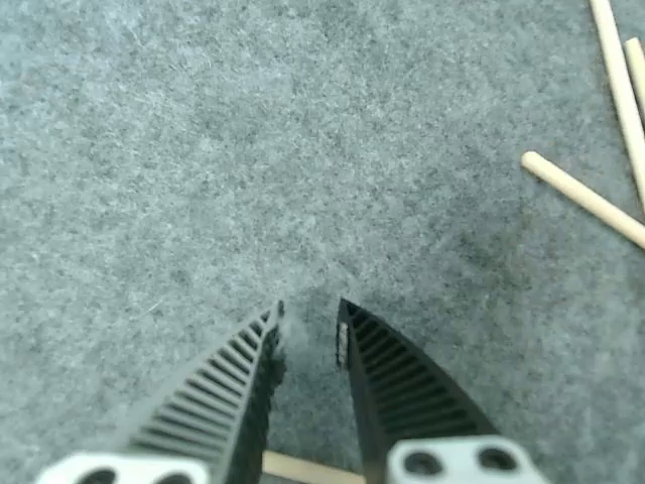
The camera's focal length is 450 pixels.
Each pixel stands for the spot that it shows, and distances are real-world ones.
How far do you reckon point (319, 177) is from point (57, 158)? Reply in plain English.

Approximately 7.9 cm.

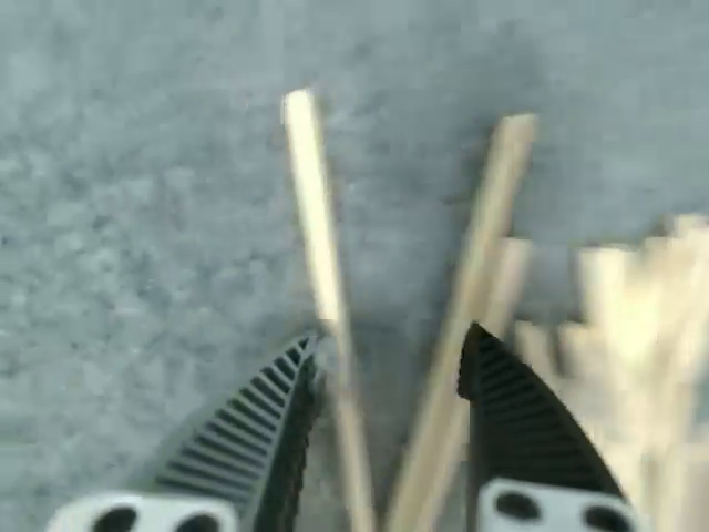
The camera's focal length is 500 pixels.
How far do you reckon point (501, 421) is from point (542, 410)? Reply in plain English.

Approximately 0.9 cm.

